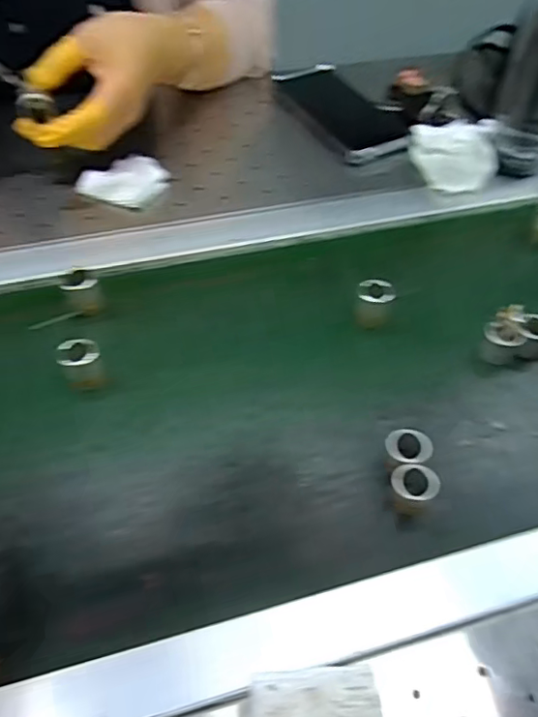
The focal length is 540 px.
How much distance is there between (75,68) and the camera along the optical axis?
19.46 inches

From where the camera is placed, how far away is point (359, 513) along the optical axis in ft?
1.054

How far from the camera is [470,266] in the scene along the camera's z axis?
46.8cm

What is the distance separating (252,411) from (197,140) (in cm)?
32.6

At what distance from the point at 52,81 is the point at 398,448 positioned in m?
0.405

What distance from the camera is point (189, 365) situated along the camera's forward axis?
416mm

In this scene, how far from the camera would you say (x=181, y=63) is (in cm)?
55.4

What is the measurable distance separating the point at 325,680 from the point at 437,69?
0.690 m

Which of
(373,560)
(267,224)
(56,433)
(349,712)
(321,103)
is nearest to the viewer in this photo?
(349,712)

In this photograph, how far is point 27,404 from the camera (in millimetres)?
379

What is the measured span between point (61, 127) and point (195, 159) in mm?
125

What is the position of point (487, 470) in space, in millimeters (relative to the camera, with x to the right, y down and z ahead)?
(144, 75, 341)

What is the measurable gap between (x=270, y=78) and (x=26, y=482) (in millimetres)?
525

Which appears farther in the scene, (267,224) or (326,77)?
(326,77)

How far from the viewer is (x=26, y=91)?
489mm

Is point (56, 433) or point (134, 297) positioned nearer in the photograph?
point (56, 433)

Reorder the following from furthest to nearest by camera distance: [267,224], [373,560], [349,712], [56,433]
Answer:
[267,224] → [56,433] → [373,560] → [349,712]

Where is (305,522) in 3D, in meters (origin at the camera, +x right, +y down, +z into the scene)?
(0.023, 0.102, 0.320)

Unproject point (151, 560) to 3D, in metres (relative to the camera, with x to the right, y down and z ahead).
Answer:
(-0.068, 0.119, 0.302)

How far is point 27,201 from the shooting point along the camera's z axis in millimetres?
521

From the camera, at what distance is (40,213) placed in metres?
0.508

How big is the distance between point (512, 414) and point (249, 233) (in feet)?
0.885

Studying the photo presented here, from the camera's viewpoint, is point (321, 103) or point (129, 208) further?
point (321, 103)
